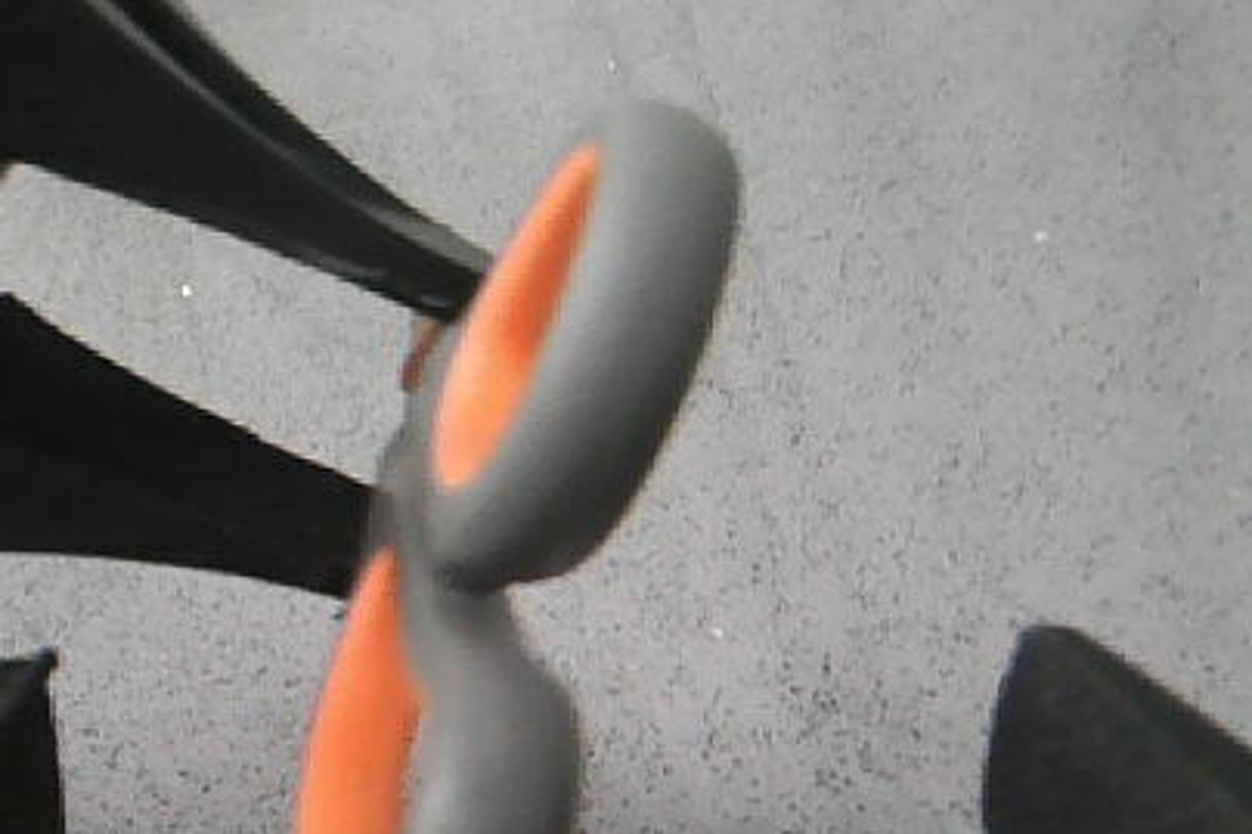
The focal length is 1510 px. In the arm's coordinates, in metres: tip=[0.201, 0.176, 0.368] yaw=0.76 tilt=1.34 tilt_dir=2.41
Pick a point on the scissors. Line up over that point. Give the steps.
Scissors: at (460, 776)
Where the gripper would land: (541, 751)
Error right in the image: about -0.001 m
Error up in the image: about -0.011 m
Image right, in the arm's axes = (cos(yaw), sin(yaw)) = (cos(0.76), sin(0.76)) = (0.725, 0.689)
Image up, in the arm's axes = (-sin(yaw), cos(yaw)) = (-0.689, 0.725)
Move = error right * image right + error up * image up = -0.001 * (0.725, 0.689) + (-0.011) * (-0.689, 0.725) = (0.007, -0.009) m
New position = tip + move = (0.201, 0.176) + (0.007, -0.009) = (0.208, 0.167) m
Length of the move = sqrt(0.007^2 + (-0.009)^2) = 0.011 m
Lined up before moving (within 0.02 m)? 0.011 < 0.02, so yes
